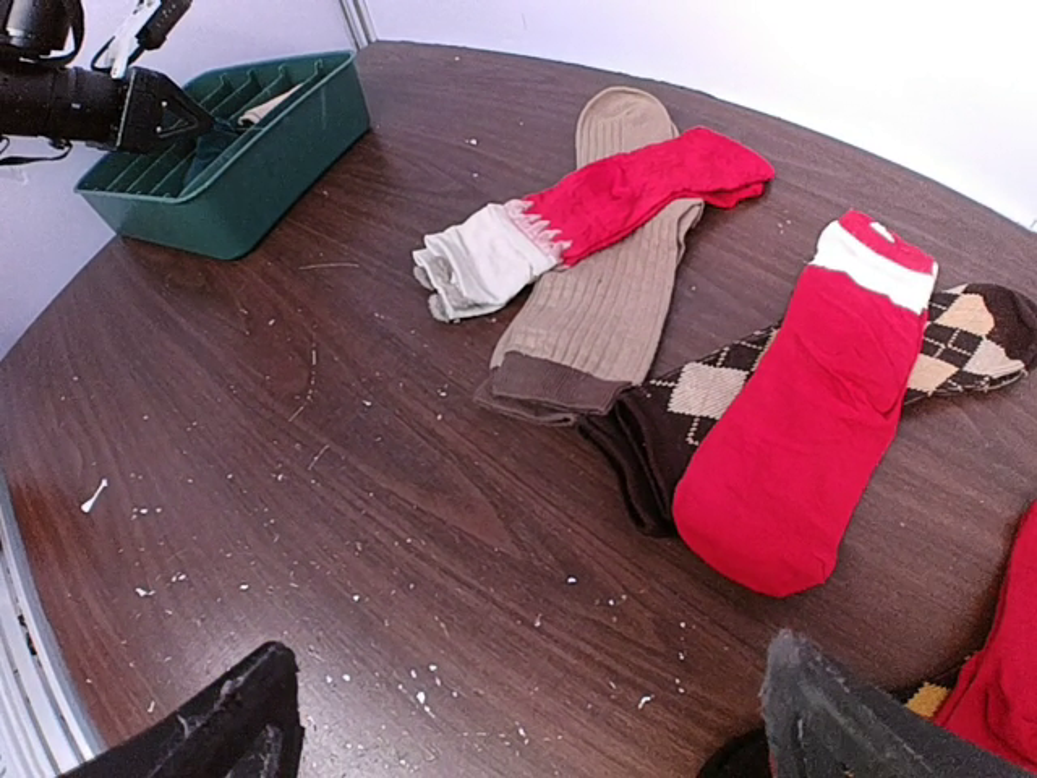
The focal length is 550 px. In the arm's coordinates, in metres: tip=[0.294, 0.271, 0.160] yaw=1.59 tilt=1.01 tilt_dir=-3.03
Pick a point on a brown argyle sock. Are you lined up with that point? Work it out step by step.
Brown argyle sock: pixel (981, 331)
Spot straight below the gripper: (585, 699)
Error right in the picture ≈ 0.263 m
Error up in the picture ≈ 0.164 m
Picture right, in the arm's axes = (cos(yaw), sin(yaw)) = (cos(1.59), sin(1.59)) = (-0.019, 1.000)
Picture up, in the arm's axes = (-sin(yaw), cos(yaw)) = (-1.000, -0.019)
Move = error right × picture right + error up × picture up = 0.263 × (-0.019, 1.000) + 0.164 × (-1.000, -0.019) = (-0.169, 0.260) m
Goal = tip + move = (0.294, 0.271) + (-0.169, 0.260) = (0.125, 0.531) m
Length of the move = √((-0.169)² + 0.260²) = 0.310 m
Lined up (within 0.02 m)? 0.310 ≥ 0.02, so no
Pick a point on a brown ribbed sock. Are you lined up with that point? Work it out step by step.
Brown ribbed sock: pixel (580, 341)
Spot straight below the gripper: (585, 699)
Error right in the picture ≈ 0.009 m
Error up in the picture ≈ 0.184 m
Picture right, in the arm's axes = (cos(yaw), sin(yaw)) = (cos(1.59), sin(1.59)) = (-0.019, 1.000)
Picture up, in the arm's axes = (-sin(yaw), cos(yaw)) = (-1.000, -0.019)
Move = error right × picture right + error up × picture up = 0.009 × (-0.019, 1.000) + 0.184 × (-1.000, -0.019) = (-0.184, 0.006) m
Goal = tip + move = (0.294, 0.271) + (-0.184, 0.006) = (0.110, 0.277) m
Length of the move = √((-0.184)² + 0.006²) = 0.184 m
Lined up (within 0.02 m)? 0.184 ≥ 0.02, so no
